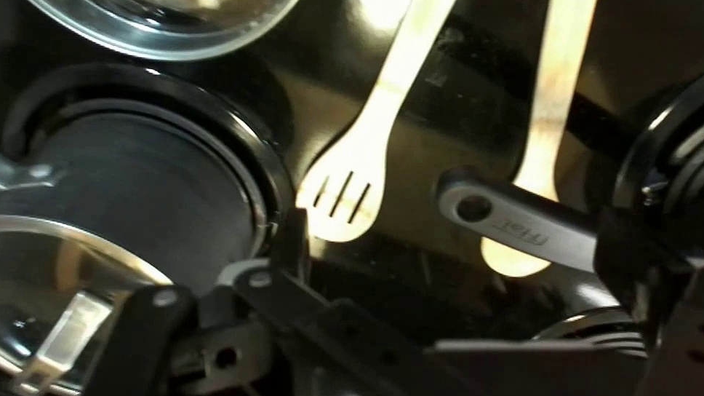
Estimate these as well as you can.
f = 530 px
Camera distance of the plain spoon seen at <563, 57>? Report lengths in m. Around 0.311 meters.
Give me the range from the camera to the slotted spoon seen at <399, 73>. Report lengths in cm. Around 33.0 centimeters.
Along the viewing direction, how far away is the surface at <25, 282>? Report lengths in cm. Around 33.2 centimeters.
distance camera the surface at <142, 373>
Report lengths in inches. Around 3.5 inches.
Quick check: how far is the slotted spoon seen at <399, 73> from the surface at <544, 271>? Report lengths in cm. Around 21.6 centimeters.
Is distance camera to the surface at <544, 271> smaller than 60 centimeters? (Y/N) Y.
